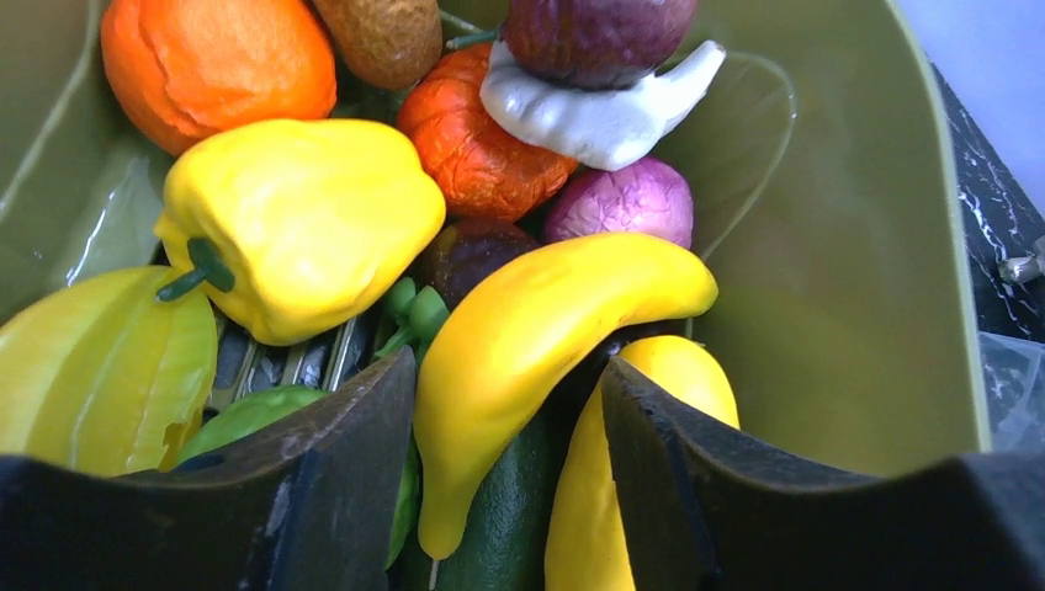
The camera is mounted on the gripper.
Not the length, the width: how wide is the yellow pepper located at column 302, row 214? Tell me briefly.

Around 0.090 m across.

